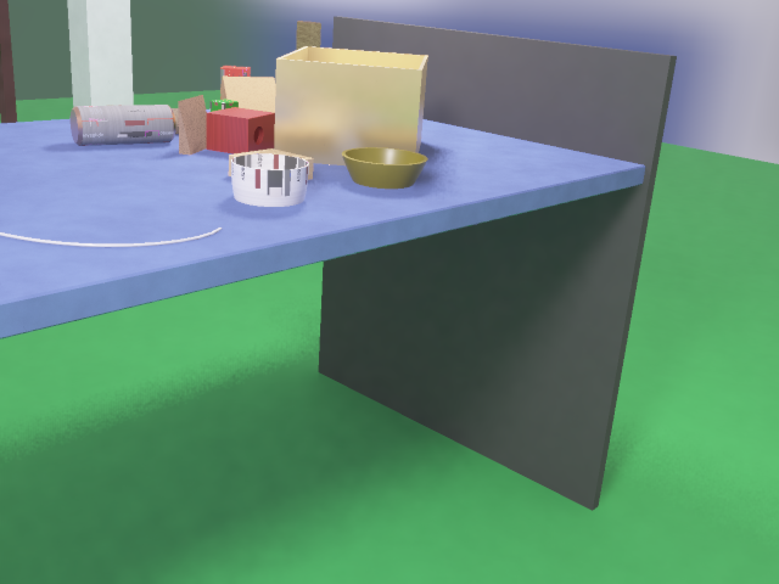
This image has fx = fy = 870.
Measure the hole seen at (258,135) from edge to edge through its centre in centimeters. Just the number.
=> 2.6
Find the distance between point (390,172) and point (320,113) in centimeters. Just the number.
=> 17.1
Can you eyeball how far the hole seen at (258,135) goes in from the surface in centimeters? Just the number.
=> 0.8
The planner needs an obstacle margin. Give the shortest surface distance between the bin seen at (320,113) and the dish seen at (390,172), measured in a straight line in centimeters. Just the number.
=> 2.4
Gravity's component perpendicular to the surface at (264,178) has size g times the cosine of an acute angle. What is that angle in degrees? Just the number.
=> 89
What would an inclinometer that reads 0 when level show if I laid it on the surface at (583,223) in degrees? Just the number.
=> 90
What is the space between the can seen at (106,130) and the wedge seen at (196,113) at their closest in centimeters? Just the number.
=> 3.0
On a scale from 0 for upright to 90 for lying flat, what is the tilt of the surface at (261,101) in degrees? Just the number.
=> 51
